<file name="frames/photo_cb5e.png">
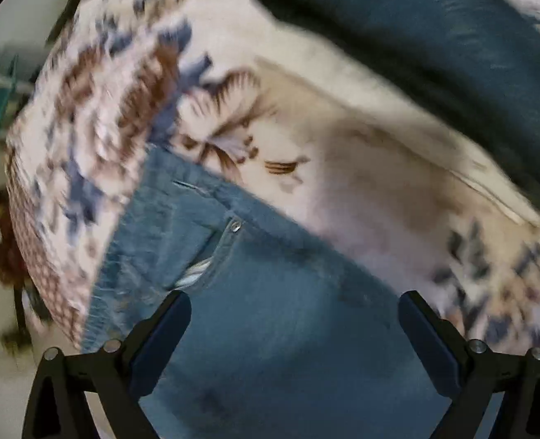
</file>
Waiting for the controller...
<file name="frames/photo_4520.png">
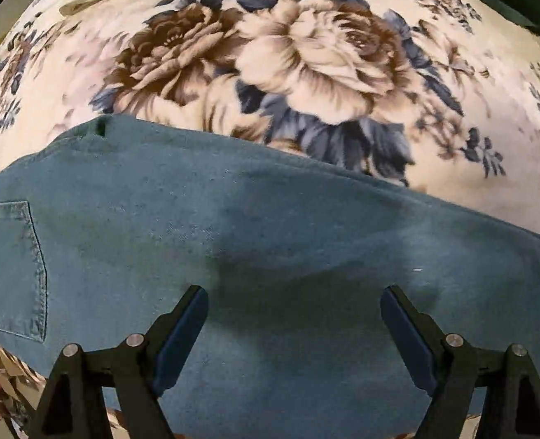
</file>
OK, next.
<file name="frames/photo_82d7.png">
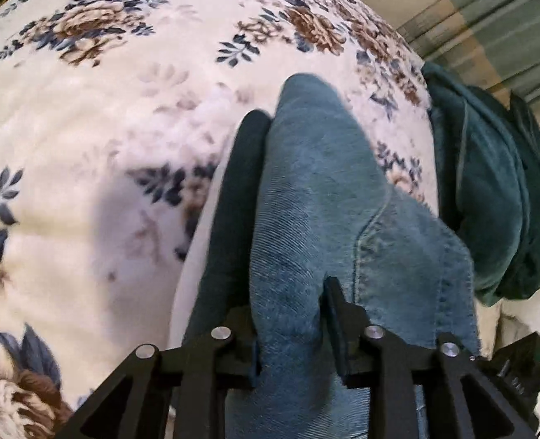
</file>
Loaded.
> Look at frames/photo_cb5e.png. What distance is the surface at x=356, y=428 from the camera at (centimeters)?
18.7 cm.
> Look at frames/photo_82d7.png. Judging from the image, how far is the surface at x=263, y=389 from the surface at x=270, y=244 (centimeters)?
5.8 cm.
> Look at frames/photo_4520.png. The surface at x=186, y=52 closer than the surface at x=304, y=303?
No.
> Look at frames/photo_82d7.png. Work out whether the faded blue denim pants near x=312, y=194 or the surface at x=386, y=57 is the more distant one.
The surface at x=386, y=57.
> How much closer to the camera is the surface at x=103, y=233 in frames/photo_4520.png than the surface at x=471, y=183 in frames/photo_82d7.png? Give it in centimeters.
22.5 cm.
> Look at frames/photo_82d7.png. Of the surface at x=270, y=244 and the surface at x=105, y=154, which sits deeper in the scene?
The surface at x=105, y=154.
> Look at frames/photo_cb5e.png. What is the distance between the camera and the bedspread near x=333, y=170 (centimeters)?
18.0 cm.
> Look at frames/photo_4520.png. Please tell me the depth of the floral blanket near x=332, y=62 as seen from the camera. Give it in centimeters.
18.2 cm.
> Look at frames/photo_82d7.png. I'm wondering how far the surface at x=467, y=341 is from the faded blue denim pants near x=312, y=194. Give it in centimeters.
20.8 cm.
